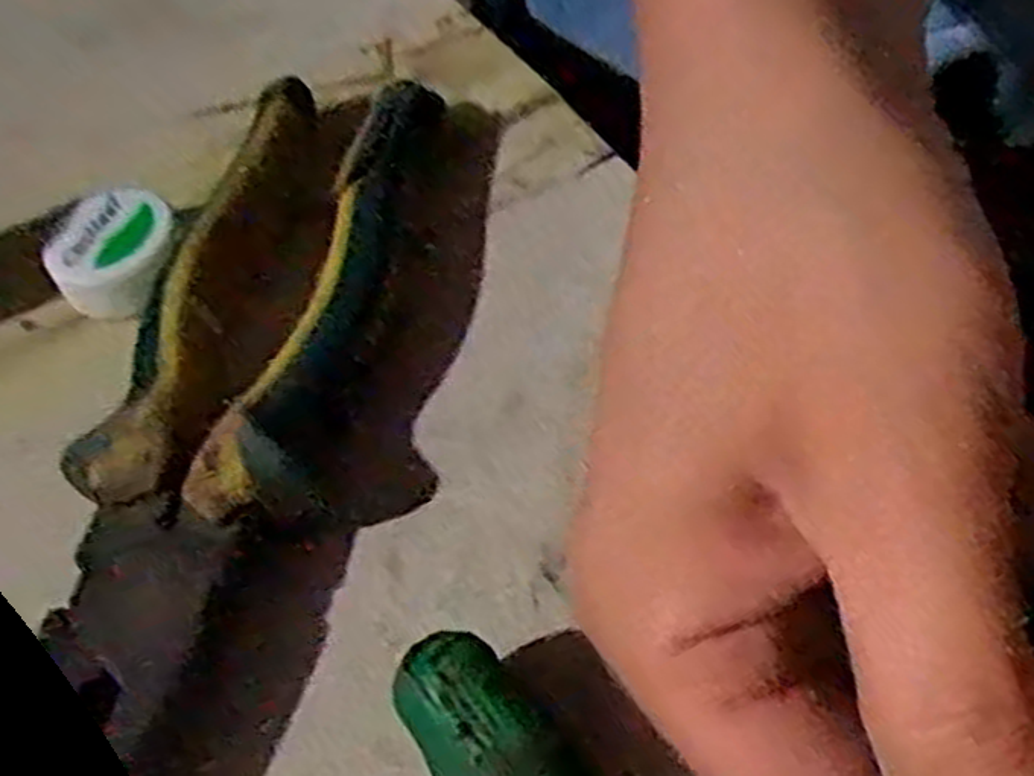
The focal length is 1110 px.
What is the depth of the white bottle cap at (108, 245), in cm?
26.6
